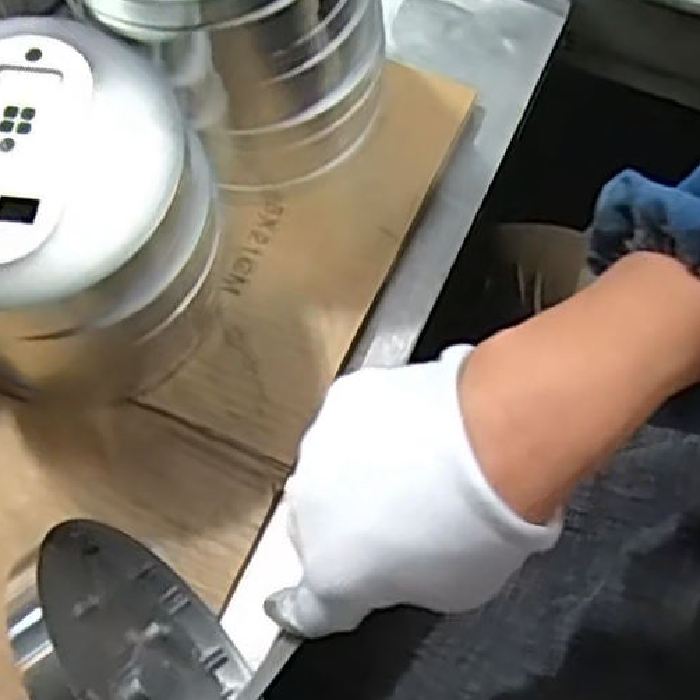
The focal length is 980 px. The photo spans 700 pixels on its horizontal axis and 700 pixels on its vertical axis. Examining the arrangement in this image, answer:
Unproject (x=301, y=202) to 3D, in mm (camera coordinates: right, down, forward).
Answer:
(-25, -75, 510)

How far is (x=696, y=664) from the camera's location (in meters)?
0.412

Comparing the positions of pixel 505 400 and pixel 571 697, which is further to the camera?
pixel 571 697

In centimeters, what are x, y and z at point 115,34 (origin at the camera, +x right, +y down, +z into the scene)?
(-9.6, -12.9, 40.9)

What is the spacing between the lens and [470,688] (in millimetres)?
487

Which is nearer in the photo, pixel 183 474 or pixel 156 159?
pixel 156 159

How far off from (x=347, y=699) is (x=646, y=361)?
28.3cm

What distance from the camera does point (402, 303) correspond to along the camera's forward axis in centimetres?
49.8

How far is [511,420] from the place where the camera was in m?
0.297

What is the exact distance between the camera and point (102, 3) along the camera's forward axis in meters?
0.402

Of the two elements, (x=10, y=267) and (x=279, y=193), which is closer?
(x=10, y=267)

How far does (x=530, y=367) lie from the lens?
0.996ft

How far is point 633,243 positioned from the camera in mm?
328

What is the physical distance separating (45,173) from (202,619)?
0.199m

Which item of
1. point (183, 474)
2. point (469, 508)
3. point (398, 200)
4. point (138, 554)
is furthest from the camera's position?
point (398, 200)

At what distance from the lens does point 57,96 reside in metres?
0.393

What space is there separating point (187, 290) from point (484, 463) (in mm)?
200

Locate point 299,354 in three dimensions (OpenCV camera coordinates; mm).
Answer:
(-25, 3, 477)

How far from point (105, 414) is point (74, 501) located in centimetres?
4.3

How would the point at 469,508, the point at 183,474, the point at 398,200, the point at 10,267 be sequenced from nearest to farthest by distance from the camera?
the point at 469,508
the point at 10,267
the point at 183,474
the point at 398,200

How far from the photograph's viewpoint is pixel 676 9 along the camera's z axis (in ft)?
1.759

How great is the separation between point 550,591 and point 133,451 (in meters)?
0.226

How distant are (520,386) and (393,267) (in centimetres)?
21.3
